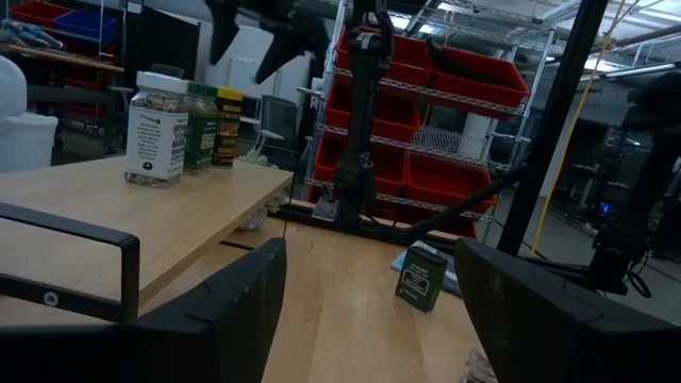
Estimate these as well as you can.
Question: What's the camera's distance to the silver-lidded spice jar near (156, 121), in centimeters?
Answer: In camera coordinates, the silver-lidded spice jar near (156, 121) has a depth of 31.9 cm.

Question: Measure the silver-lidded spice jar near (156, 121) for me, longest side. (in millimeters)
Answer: In the real world, the longest dimension of the silver-lidded spice jar near (156, 121) is about 106 mm.

